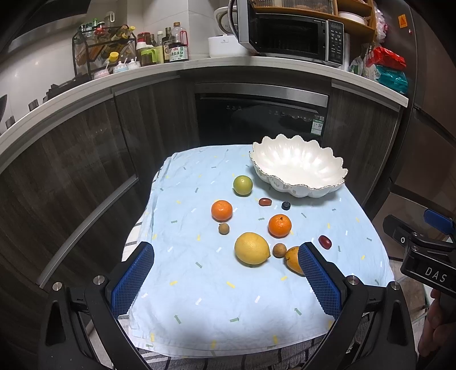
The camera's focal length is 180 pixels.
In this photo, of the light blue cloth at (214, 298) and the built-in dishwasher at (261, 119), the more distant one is the built-in dishwasher.
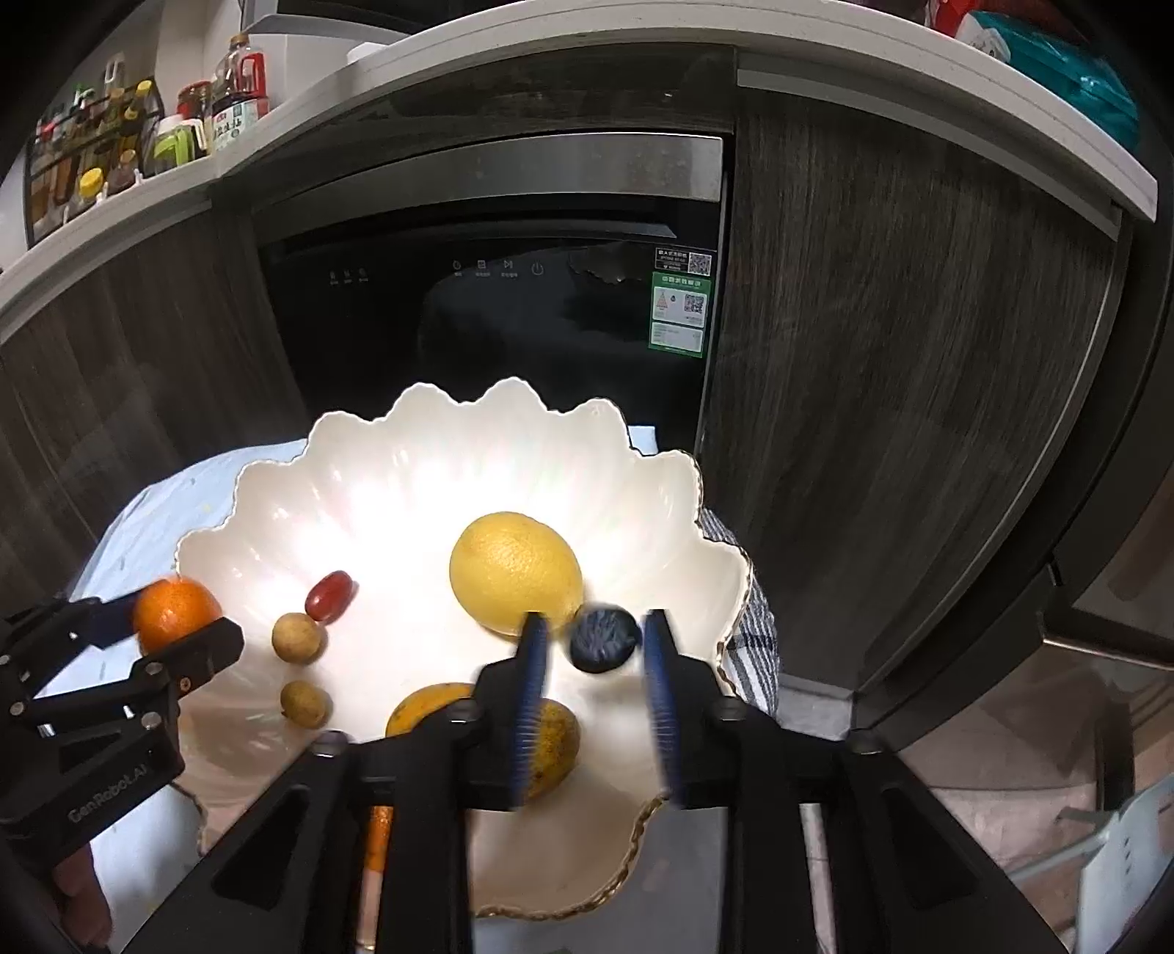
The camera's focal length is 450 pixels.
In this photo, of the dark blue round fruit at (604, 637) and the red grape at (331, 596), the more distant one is the red grape.
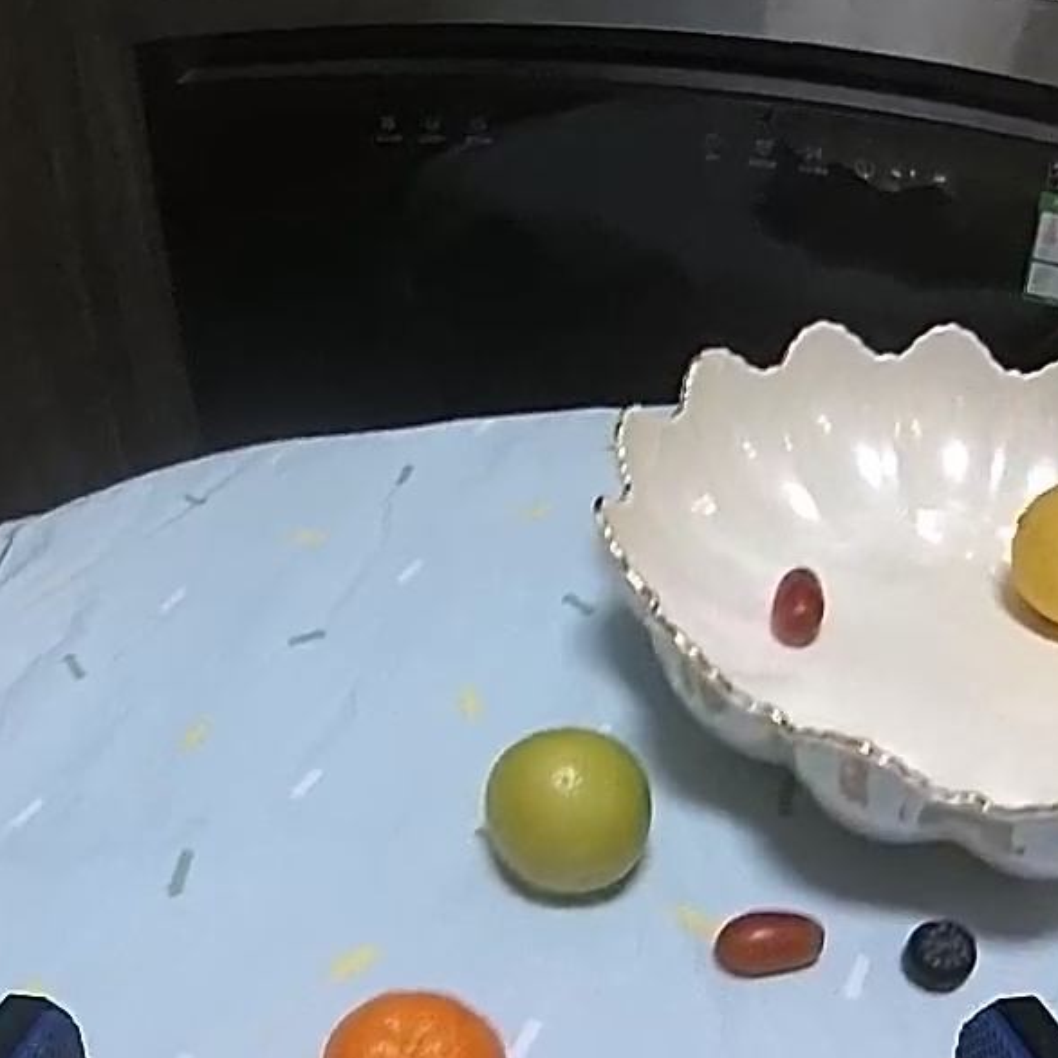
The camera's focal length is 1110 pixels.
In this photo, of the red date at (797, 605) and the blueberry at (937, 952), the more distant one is the red date.
